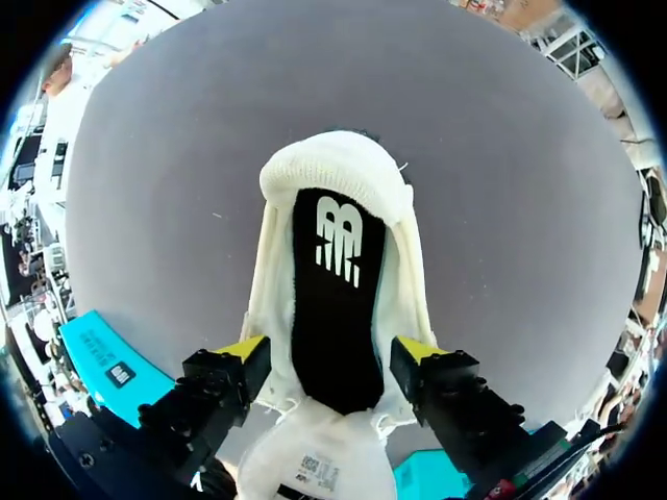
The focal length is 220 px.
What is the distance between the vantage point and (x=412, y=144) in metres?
0.156

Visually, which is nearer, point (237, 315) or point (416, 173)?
point (416, 173)

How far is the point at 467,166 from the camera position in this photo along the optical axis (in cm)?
15.2

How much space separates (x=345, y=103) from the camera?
0.156 m

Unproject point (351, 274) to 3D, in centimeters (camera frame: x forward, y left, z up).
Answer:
(14.6, -1.3, -1.3)

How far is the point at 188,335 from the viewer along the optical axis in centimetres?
23.0

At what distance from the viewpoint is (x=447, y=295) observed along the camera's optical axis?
0.176m

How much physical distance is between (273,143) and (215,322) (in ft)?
0.648

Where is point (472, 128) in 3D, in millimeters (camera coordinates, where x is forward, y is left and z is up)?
(143, -126, 113)

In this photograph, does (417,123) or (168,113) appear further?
(168,113)

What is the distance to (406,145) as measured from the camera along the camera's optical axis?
15.7cm

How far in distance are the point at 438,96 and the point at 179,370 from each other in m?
0.480

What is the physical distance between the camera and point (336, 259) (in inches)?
5.73

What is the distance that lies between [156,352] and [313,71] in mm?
447

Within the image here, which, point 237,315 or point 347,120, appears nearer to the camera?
point 347,120

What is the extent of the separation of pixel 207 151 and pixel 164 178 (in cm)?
7.5

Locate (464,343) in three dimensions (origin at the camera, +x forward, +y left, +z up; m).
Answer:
(0.183, -0.135, -0.090)

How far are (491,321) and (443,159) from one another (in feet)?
0.538

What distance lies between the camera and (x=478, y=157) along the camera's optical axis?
148mm

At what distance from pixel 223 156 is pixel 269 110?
62 millimetres

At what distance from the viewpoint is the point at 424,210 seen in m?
0.166
